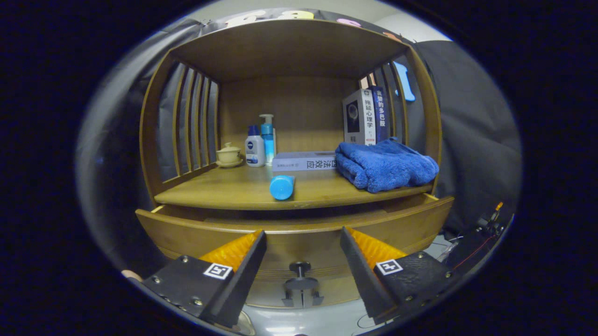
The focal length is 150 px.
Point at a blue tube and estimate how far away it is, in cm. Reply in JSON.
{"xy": [282, 187], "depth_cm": 19.9}
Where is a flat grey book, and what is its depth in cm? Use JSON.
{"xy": [304, 161], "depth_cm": 38.1}
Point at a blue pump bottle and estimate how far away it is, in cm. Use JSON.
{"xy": [267, 135], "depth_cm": 44.5}
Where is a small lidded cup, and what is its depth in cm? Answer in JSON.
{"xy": [229, 154], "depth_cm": 42.9}
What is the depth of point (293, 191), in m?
0.24
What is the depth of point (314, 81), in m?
0.48
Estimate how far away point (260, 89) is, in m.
0.47
